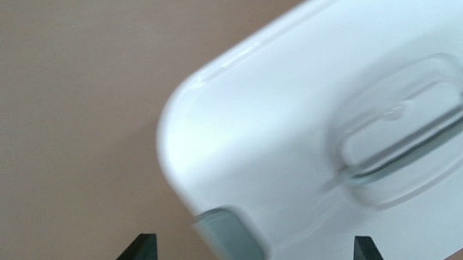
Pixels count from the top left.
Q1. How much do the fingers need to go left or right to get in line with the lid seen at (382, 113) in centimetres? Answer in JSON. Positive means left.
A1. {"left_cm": -8.8}

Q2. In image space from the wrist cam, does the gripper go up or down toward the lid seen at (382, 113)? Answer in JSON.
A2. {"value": "up"}

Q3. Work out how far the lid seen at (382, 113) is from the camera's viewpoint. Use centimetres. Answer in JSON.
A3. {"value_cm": 24.8}

